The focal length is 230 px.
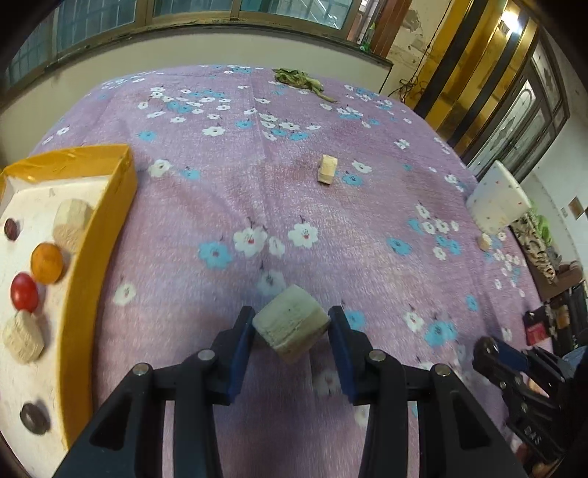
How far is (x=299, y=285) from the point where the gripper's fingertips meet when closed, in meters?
0.026

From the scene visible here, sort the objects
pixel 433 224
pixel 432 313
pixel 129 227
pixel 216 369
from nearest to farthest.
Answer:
pixel 216 369, pixel 129 227, pixel 432 313, pixel 433 224

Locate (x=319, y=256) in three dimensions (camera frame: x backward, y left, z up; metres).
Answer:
(-0.168, -0.022, -0.003)

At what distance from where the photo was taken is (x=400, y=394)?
0.182 ft

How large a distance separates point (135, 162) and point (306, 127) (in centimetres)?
22.0

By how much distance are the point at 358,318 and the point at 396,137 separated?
0.362 metres

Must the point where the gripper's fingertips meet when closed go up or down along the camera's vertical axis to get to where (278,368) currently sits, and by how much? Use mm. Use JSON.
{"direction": "down", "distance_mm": 34}

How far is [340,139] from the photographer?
10.83 inches

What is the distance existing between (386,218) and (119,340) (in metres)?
0.246

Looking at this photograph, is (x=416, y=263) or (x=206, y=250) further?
(x=416, y=263)

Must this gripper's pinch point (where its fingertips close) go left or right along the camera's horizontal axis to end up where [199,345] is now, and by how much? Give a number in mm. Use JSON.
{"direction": "left", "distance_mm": 53}

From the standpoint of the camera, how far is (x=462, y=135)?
0.978 metres

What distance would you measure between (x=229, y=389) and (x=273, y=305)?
0.047 meters

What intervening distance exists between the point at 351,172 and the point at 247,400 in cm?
23.7

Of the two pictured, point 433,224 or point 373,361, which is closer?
point 373,361

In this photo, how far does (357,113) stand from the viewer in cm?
36.0

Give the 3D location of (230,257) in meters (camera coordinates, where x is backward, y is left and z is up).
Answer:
(-0.151, 0.041, -0.003)

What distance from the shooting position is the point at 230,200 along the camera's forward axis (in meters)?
0.175

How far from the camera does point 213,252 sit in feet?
0.493

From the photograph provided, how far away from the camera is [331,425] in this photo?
10.8cm

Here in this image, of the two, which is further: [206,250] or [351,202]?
[351,202]

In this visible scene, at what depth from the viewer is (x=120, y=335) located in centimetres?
10.6

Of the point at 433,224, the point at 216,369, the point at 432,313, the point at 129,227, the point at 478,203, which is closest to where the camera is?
the point at 216,369

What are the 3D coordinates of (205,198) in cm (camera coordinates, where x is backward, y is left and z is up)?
(-17.1, 6.9, 4.5)

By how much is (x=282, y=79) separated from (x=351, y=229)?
391mm

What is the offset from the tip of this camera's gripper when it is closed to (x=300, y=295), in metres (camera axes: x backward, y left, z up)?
(0.024, -0.005, 0.015)

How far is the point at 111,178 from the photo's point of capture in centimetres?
11.4
